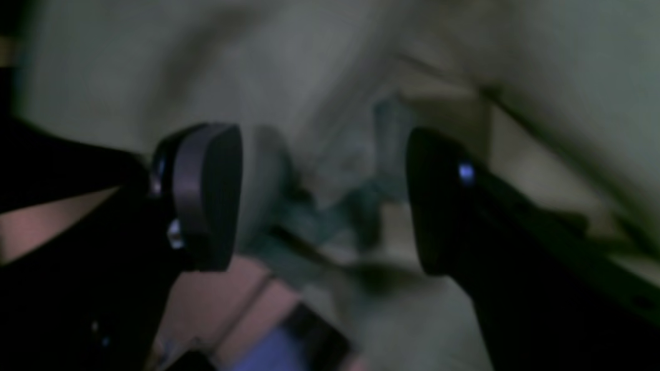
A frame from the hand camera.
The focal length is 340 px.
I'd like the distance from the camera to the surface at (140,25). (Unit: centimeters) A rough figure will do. 17
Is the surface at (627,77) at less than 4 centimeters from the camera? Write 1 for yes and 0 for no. 0
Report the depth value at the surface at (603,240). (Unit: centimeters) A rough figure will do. 11
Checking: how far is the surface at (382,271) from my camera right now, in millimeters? 150
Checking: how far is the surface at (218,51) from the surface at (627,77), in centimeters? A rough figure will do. 15
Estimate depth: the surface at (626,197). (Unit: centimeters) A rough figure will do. 10
